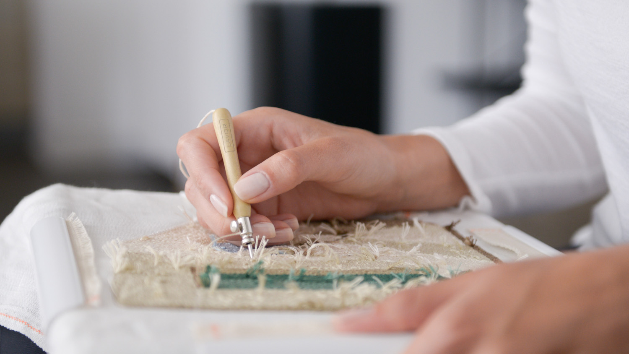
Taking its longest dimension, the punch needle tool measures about 91mm.
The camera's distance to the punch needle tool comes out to 390mm.
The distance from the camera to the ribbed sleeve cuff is 485mm.
